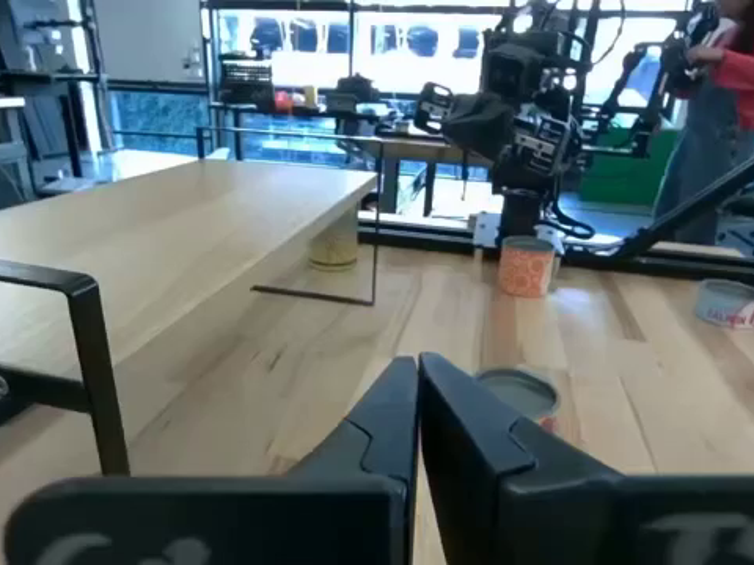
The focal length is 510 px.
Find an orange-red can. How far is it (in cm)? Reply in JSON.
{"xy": [528, 267], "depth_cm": 59.8}
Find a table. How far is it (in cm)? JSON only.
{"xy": [198, 228], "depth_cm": 31.2}
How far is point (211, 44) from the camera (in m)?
3.697
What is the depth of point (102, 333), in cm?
15.2
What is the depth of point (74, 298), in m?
0.141
